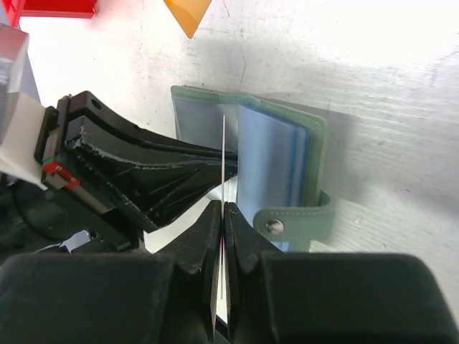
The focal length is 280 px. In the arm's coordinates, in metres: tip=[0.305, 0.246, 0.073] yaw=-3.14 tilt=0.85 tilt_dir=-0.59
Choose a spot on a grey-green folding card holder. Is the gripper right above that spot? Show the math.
Grey-green folding card holder: pixel (290, 227)
Spot straight below the gripper: (276, 176)
Gap right in the picture ≈ 0.022 m
Gap up in the picture ≈ -0.022 m
Picture right, in the arm's axes = (cos(yaw), sin(yaw)) = (cos(-3.14), sin(-3.14)) = (-1.000, -0.002)
Picture up, in the arm's axes = (-sin(yaw), cos(yaw)) = (0.002, -1.000)
Move = gap right × picture right + gap up × picture up = 0.022 × (-1.000, -0.002) + (-0.022) × (0.002, -1.000) = (-0.022, 0.022) m
New position = tip + move = (0.305, 0.246) + (-0.022, 0.022) = (0.283, 0.268) m
Distance to move = √((-0.022)² + 0.022²) = 0.031 m
Lined up (within 0.02 m)? 0.031 ≥ 0.02, so no
